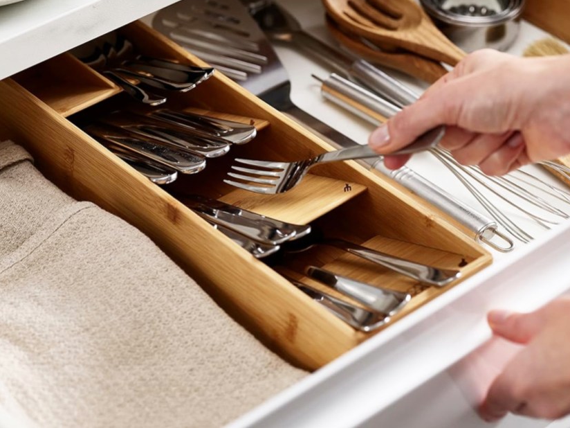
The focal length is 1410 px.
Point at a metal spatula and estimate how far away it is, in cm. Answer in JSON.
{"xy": [270, 83], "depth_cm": 112.1}
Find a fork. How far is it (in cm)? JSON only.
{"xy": [299, 168], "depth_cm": 94.7}
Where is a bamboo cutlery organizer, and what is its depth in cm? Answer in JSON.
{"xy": [206, 246], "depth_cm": 89.2}
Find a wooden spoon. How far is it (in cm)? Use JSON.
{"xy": [385, 17], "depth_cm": 119.9}
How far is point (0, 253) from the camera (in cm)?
93.3
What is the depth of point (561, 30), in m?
1.217
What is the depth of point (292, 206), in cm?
94.0
